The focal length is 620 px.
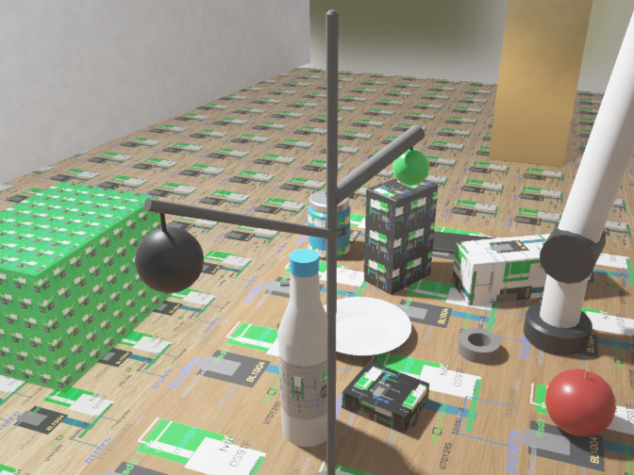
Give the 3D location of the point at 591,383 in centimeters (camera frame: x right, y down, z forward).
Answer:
(31.0, 16.5, 68.6)

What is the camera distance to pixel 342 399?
2.471ft

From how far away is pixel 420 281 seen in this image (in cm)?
102.6

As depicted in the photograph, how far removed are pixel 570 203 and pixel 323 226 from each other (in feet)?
1.39

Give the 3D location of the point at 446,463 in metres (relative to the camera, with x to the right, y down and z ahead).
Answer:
(0.143, 0.250, 0.679)

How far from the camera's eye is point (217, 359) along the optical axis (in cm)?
85.0

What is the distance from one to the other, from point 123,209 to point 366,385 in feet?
4.44

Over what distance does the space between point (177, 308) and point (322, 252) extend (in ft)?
3.76

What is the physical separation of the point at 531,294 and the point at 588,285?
99 millimetres

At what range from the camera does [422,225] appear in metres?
0.98

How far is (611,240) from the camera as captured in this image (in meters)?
2.52

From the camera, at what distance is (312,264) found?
0.62 metres

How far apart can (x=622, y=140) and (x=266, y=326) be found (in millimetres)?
537

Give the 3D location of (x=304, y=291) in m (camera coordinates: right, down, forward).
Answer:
(-0.013, 0.055, 0.629)

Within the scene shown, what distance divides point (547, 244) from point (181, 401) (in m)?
0.51

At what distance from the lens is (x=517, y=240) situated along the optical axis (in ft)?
3.25

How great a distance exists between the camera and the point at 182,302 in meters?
2.14

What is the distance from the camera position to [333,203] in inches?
17.87
